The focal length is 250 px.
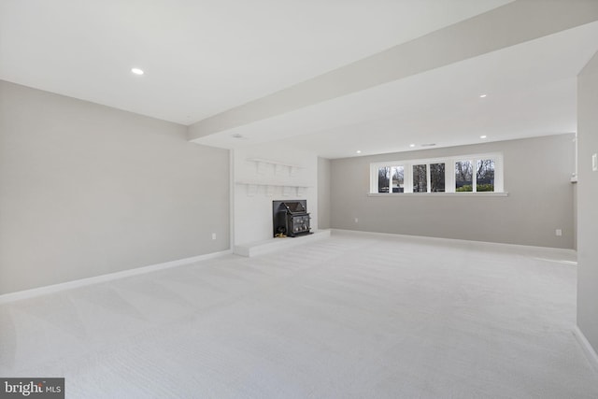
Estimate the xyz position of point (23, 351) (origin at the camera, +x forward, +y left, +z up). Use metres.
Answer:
(1.78, 1.95, -1.08)

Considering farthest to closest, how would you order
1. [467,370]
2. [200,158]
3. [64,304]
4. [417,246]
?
[417,246] → [200,158] → [64,304] → [467,370]

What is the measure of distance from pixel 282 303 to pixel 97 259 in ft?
8.66

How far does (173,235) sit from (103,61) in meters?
2.65

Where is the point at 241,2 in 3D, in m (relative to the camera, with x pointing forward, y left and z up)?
(1.67, 0.38, 1.31)

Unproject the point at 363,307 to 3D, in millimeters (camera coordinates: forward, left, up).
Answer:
(2502, -637, -1078)

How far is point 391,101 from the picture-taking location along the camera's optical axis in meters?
2.61

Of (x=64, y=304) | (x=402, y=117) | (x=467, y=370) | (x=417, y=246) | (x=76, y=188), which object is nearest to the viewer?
(x=467, y=370)

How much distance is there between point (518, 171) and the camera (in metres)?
5.37

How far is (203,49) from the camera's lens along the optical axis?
7.14ft

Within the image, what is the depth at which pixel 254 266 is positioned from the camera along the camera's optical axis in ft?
13.1

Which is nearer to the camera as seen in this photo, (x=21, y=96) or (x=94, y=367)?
(x=94, y=367)

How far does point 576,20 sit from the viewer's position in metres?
1.48

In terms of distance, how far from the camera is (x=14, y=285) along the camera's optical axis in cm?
274

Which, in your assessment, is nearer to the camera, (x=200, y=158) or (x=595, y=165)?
(x=595, y=165)

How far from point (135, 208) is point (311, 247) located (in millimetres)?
3379

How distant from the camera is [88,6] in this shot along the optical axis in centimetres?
167

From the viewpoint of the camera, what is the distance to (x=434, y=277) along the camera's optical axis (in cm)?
346

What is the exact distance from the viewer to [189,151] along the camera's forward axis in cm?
440

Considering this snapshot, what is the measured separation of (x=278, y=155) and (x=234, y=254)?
255 cm

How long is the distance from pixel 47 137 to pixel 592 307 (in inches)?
210

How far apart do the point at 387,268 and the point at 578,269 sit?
7.06 feet

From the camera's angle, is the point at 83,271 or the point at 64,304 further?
the point at 83,271
